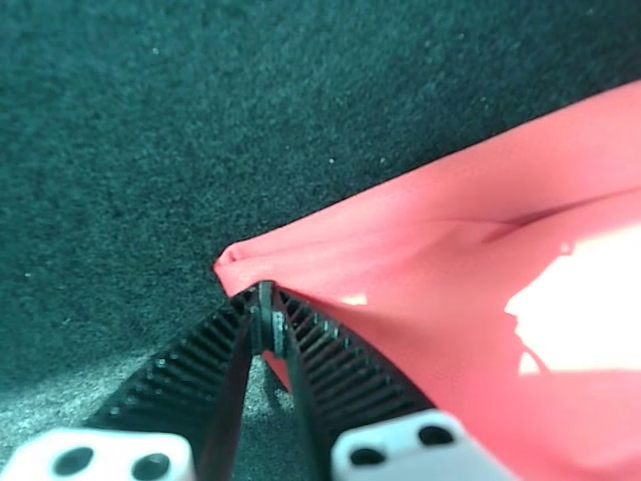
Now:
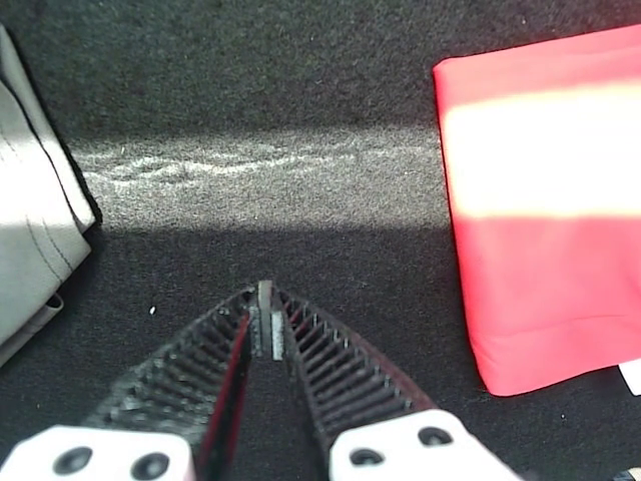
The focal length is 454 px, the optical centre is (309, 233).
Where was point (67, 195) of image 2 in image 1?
out of view
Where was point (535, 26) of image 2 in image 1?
[345, 165]
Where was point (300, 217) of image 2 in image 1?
hidden
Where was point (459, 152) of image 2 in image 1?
hidden
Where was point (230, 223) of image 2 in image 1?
hidden
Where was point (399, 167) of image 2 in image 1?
hidden
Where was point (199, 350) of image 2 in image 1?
on the gripper
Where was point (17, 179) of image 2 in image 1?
out of view
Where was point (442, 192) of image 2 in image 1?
hidden
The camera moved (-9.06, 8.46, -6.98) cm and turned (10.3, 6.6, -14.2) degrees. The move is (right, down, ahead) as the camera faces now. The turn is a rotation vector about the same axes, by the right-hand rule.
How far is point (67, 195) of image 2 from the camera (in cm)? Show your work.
In image 1: out of view, so can't triangulate
Depth by eye ≈ 18.6 cm
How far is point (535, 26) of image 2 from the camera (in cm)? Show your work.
In image 1: (345, 165)
Lens distortion: small
With the camera's turn undone = (345, 165) rotated by (-10.3, -6.6, 14.2) degrees = (298, 251)
Shift in x = 298 − 535 = -237 px
Pixels from centre = 298 − 309 = -11 px
Depth = (focal length × move right − pixels from centre × move ahead) / shift = (454 × (-9.06) − (-11) × (-6.98)) / (-237) = (-4113.24 − 76.78) / (-237) = -4190.02 / (-237) = 17.7 cm
